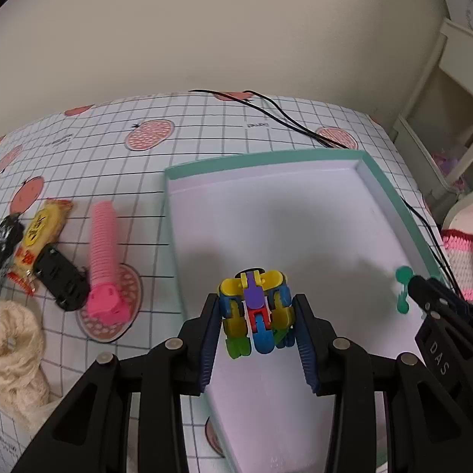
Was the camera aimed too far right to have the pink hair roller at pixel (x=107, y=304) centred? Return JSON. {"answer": "yes"}
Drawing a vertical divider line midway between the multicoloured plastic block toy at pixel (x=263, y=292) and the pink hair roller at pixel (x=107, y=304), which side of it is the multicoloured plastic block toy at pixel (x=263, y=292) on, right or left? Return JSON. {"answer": "right"}
